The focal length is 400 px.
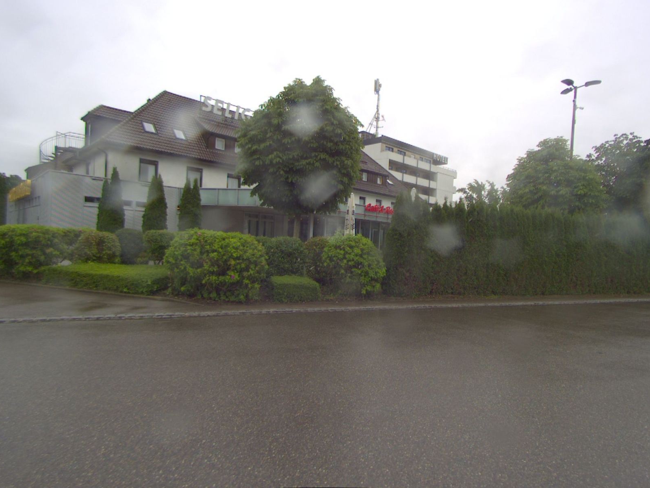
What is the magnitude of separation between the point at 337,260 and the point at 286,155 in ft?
16.3

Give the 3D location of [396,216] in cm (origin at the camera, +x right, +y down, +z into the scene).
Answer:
(208, -75, 1162)

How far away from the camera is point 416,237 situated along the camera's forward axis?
38.7ft

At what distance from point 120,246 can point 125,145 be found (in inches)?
550

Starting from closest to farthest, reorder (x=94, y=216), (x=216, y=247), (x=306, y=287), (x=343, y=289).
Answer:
(x=216, y=247) → (x=306, y=287) → (x=343, y=289) → (x=94, y=216)

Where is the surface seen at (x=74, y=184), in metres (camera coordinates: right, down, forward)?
(-12.18, -2.78, 19.51)

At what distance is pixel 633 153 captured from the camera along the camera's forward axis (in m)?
23.5

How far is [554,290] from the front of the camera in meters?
14.4

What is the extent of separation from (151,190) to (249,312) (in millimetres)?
12444

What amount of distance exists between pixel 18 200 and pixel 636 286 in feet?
115

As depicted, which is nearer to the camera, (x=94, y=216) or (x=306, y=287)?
(x=306, y=287)

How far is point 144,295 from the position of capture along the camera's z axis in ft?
31.1

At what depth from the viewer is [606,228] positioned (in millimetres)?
15833

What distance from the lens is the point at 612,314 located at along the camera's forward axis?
1534 cm

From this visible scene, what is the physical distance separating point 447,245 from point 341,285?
3607 millimetres

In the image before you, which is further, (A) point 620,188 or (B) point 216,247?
(A) point 620,188

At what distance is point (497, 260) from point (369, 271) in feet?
16.5

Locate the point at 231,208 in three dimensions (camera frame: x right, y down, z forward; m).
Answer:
(-5.91, -2.20, 25.40)

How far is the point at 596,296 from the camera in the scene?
1342cm

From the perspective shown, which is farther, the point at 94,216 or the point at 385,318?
the point at 94,216

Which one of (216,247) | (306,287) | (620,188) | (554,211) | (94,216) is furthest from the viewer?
(620,188)

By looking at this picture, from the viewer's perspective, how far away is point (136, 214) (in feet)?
70.6

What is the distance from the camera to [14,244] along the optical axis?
10.6 meters
